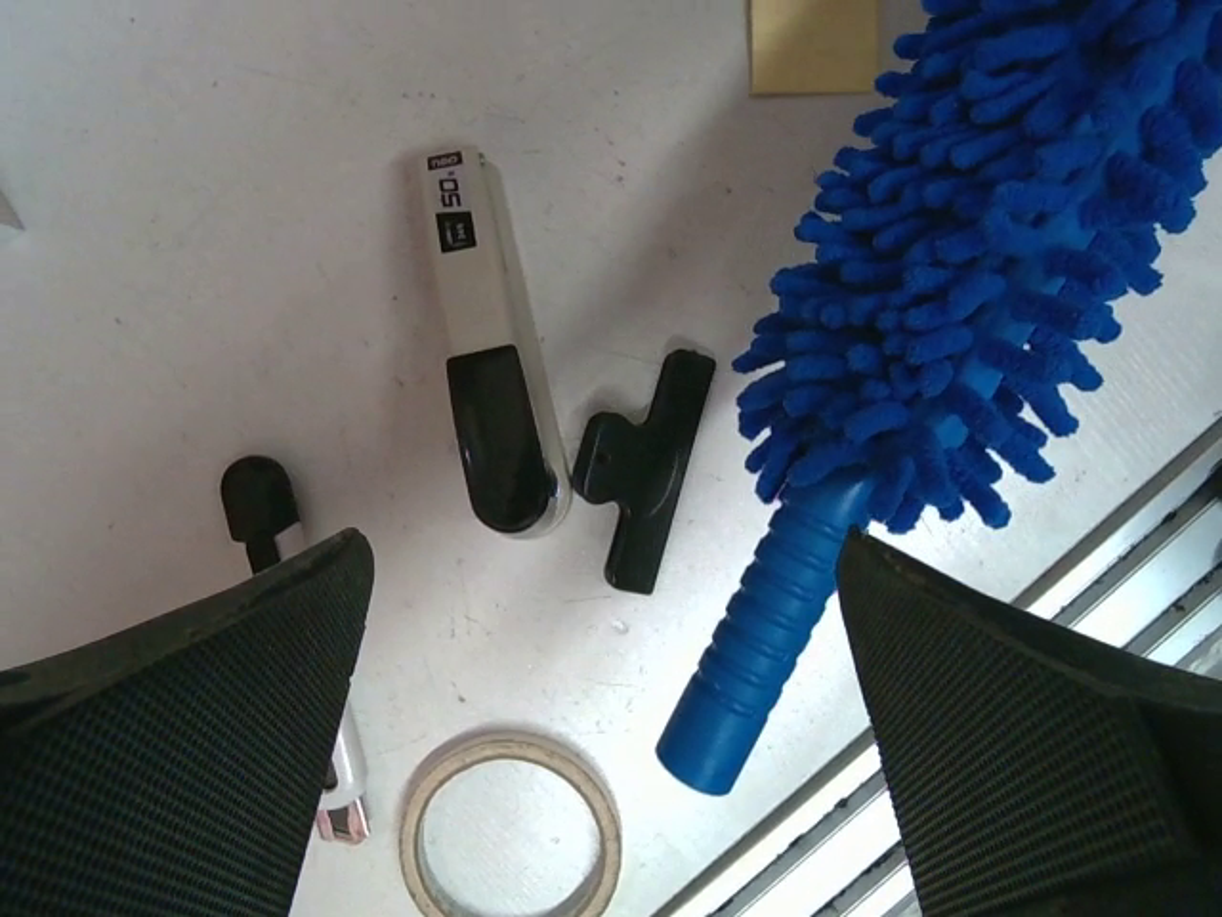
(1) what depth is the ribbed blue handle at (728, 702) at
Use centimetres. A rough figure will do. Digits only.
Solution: 19
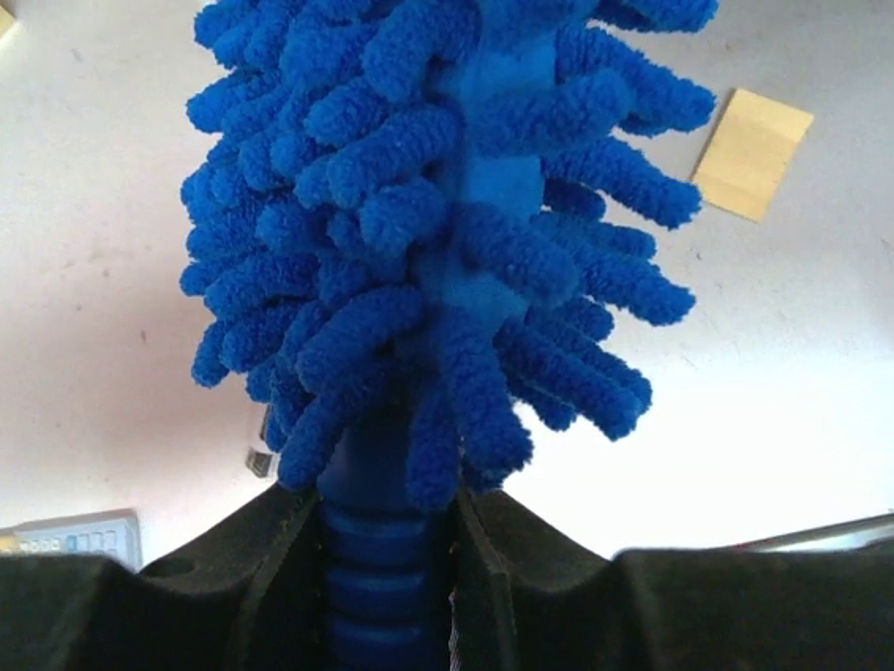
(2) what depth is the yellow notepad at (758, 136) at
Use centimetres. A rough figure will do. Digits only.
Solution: 41
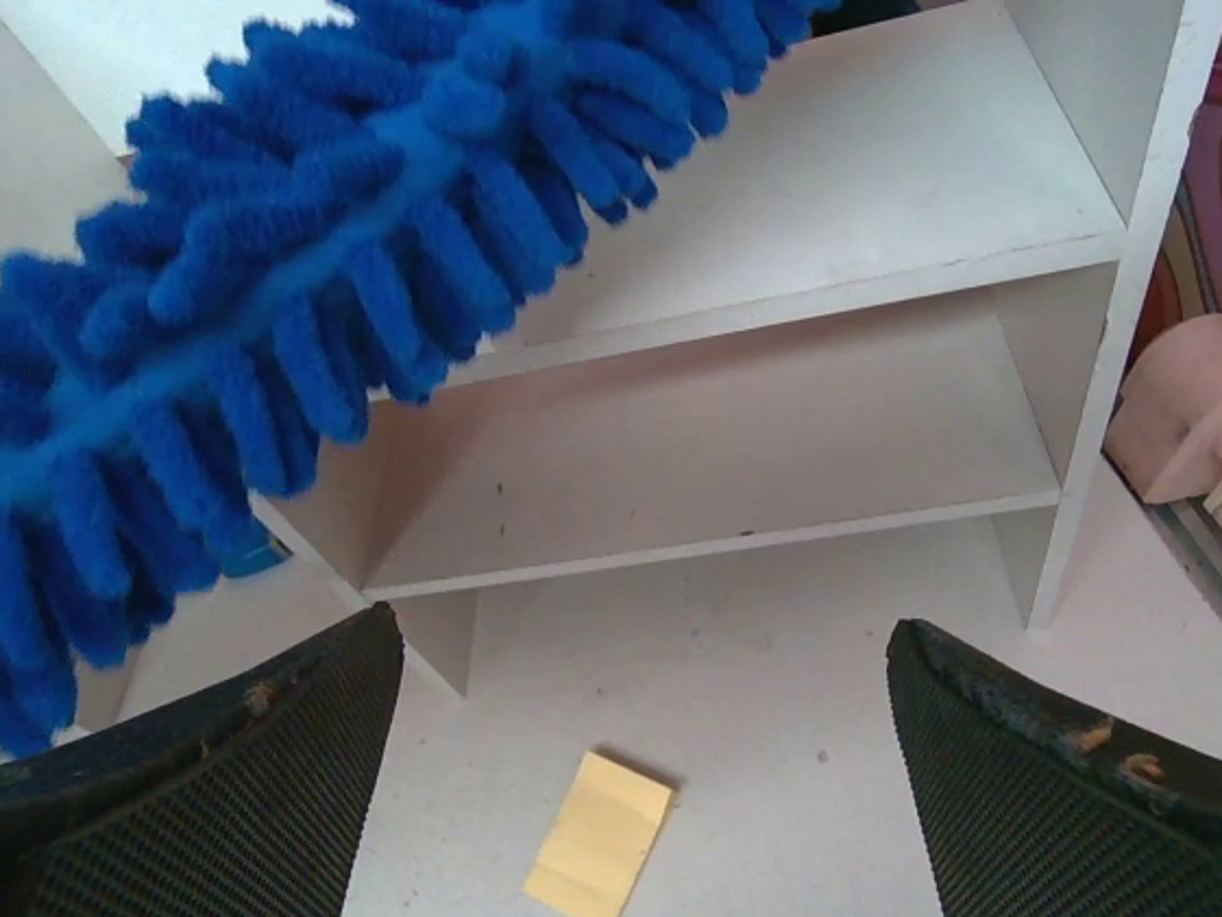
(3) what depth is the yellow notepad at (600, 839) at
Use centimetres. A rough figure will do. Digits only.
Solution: 43
